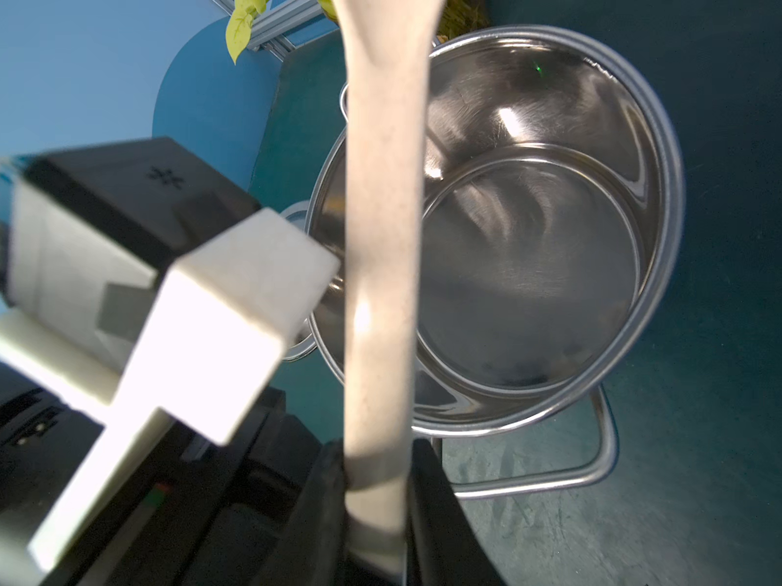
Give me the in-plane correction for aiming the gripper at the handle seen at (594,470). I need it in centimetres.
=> 10.0 right; 4.8 down
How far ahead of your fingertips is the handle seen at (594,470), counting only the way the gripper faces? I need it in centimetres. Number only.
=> 3.3
